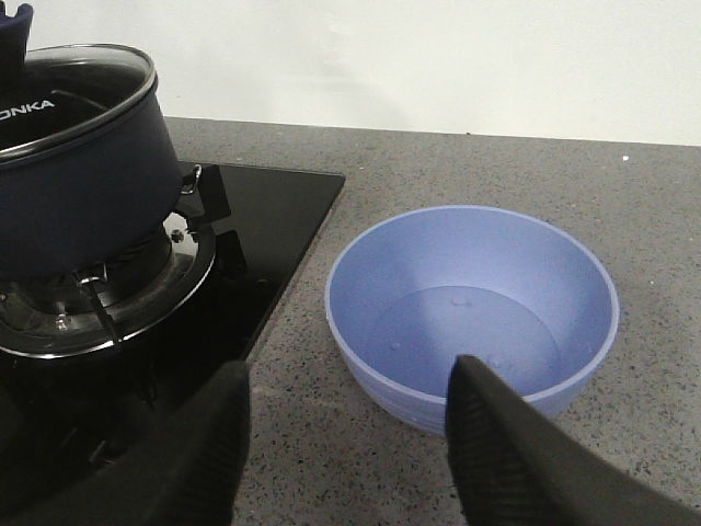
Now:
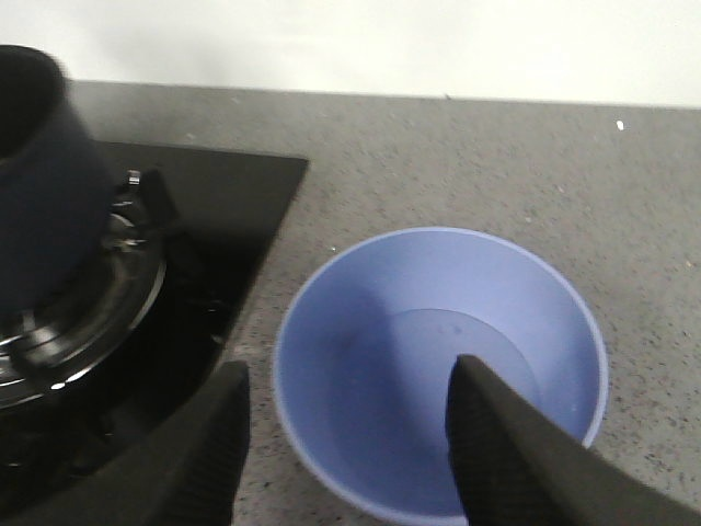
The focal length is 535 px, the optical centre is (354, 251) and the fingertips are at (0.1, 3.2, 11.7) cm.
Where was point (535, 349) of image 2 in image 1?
[553, 315]
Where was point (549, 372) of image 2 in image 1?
[567, 332]
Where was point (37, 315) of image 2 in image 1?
[108, 272]
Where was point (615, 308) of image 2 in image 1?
[625, 297]
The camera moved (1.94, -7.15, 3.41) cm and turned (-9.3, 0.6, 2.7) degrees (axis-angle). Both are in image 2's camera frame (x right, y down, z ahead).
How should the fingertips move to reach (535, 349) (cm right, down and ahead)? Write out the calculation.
Match in image 1: (553, 315)
Lens distortion: small
Corrected for the turn = (553, 315) rotated by (9.3, -0.6, -2.7) degrees = (546, 219)
Parallax in y = 219 - 349 = -130 px
Pixels from centre = 219 - 251 = -32 px
Depth = (focal length * move down - pixels from centre * move ahead) / parallax = (535 * (-7.15) - (-32) * 3.41) / (-130) = (-3825.25 - (-109.12)) / (-130) = -3716.13 / (-130) = 28.6 cm
Right of the camera = (x - centre x) * depth / focal length = (535 - 354) * 28.6 / 535 = 9.7 cm
Down from the camera = (y - centre y) * depth / focal length = (349 - 251) * 28.6 / 535 = 5.2 cm
From the fingertips = (right, down, depth) - fingertips = (9.7, 5.2, 28.6) - (0.1, 3.2, 11.7) = (9.6, 2.0, 16.9) cm
Would closing now pinch that exact spot? no
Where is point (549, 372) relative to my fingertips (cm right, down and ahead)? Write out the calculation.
Match in image 1: (567, 332)
Lens distortion: small
Corrected for the turn = (567, 332) rotated by (9.3, -0.6, -2.7) degrees = (560, 235)
Parallax in y = 235 - 372 = -137 px
Pixels from centre = 235 - 251 = -16 px
Depth = (focal length * move down - pixels from centre * move ahead) / parallax = (535 * (-7.15) - (-16) * 3.41) / (-137) = (-3825.25 - (-54.56)) / (-137) = -3770.69 / (-137) = 27.5 cm
Right of the camera = (x - centre x) * depth / focal length = (549 - 354) * 27.5 / 535 = 10.0 cm
Down from the camera = (y - centre y) * depth / focal length = (372 - 251) * 27.5 / 535 = 6.2 cm
From the fingertips = (right, down, depth) - fingertips = (10.0, 6.2, 27.5) - (0.1, 3.2, 11.7) = (9.9, 3.0, 15.8) cm
Would closing now pinch that exact spot? no
